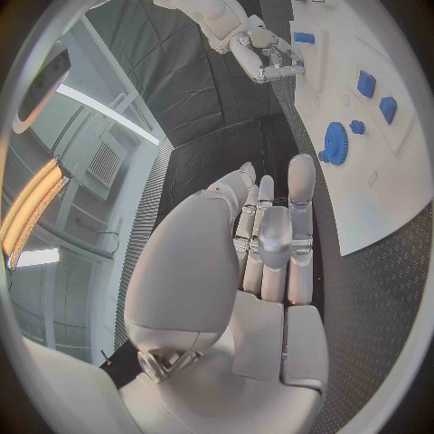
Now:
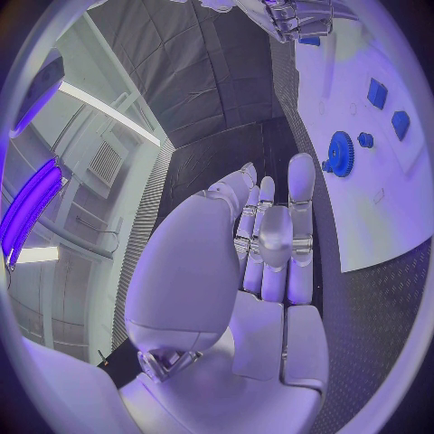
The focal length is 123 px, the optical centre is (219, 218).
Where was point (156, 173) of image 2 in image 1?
[156, 172]
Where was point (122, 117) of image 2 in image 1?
[120, 117]
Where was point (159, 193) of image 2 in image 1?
[159, 192]
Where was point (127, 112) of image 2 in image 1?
[124, 112]
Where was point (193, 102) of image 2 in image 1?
[191, 101]
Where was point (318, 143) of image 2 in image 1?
[315, 135]
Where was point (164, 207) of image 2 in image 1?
[163, 206]
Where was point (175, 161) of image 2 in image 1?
[174, 160]
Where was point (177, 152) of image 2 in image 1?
[176, 151]
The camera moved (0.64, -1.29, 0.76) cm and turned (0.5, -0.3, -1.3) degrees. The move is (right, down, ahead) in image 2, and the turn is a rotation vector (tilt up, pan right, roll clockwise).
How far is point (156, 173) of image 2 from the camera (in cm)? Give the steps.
In image 1: (156, 172)
Lens distortion: too large to triangulate
Depth by eye ~ 132.5 cm
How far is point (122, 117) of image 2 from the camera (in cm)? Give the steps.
In image 1: (120, 117)
Lens distortion: too large to triangulate
Depth by eye ~ 100.5 cm
